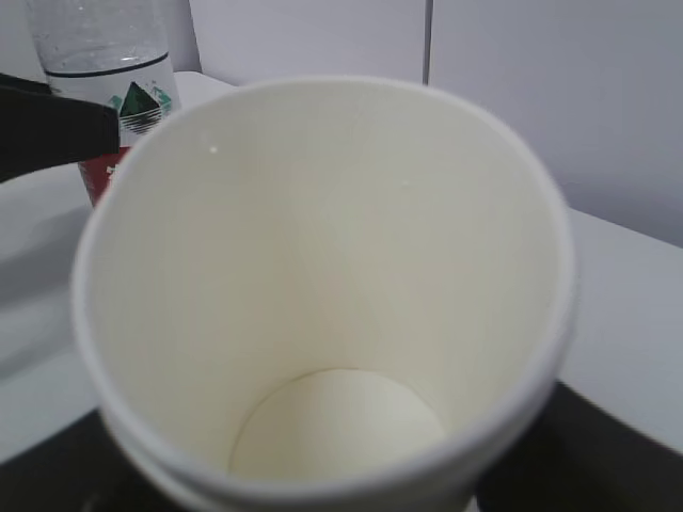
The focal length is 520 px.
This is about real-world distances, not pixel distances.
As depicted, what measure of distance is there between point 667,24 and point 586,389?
0.216 meters

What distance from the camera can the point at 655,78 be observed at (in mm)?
318

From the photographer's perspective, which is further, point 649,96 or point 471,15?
point 471,15

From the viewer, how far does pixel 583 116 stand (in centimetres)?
36.1

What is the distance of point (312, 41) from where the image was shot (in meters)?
0.531

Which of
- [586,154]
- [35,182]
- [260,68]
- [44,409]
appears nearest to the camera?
[44,409]

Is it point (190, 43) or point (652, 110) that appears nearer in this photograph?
point (652, 110)

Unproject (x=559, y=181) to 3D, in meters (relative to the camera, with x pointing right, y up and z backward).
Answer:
(0.162, 0.041, -0.395)

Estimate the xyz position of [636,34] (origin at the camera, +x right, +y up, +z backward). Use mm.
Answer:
(175, 121, -315)

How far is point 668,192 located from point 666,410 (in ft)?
0.567

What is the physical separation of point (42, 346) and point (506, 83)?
0.350m

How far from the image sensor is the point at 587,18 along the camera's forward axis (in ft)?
1.087

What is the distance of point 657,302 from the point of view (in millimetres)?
278

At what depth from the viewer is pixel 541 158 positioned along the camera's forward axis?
15.63 inches

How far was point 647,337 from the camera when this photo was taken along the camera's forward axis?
0.258 meters

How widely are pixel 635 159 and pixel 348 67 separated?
271 millimetres

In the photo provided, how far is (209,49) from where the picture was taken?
2.345 ft

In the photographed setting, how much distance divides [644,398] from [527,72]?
0.783ft

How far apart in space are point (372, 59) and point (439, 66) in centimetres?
7.5

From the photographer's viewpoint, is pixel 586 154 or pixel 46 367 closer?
pixel 46 367

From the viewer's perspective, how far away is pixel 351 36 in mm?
483

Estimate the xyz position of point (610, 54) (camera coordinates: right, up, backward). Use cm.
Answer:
(16.7, 11.4, -33.1)

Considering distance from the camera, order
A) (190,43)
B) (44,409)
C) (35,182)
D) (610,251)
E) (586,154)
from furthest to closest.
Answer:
(190,43) > (35,182) > (586,154) > (610,251) > (44,409)
